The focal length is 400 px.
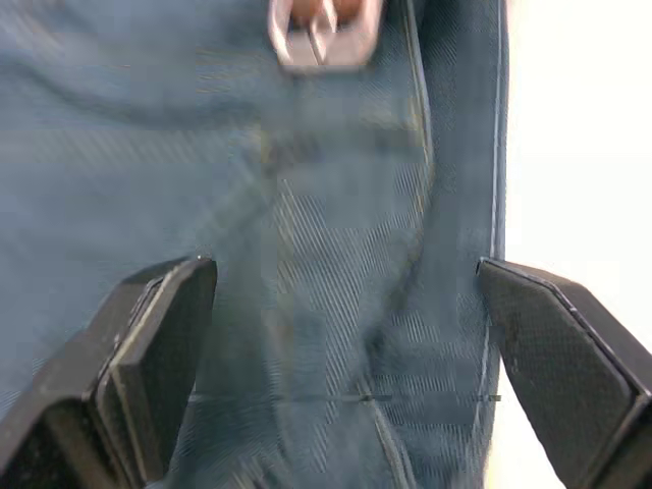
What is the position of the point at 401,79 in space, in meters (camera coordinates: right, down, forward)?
(0.024, -0.052, 0.127)

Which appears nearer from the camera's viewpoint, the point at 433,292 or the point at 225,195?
the point at 433,292

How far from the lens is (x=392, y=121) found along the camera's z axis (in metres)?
0.116

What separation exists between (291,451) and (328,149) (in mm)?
79

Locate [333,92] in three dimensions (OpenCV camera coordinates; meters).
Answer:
(0.003, -0.051, 0.136)

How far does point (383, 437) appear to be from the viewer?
3.73 inches

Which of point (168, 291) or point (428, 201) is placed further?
point (428, 201)

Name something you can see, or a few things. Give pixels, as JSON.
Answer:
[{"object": "buckle", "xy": [324, 34]}]

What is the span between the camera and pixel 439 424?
0.313 ft

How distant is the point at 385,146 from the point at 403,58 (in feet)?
0.128

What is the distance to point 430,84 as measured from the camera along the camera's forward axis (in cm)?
12.1

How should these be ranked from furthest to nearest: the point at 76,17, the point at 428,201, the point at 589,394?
the point at 76,17, the point at 428,201, the point at 589,394

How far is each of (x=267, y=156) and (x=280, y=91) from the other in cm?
2.6

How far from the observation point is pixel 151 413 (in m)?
0.061

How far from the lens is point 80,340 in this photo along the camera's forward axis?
0.061 m

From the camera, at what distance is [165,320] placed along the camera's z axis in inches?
2.59

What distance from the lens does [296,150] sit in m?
0.125

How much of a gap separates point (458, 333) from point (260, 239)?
0.183 feet
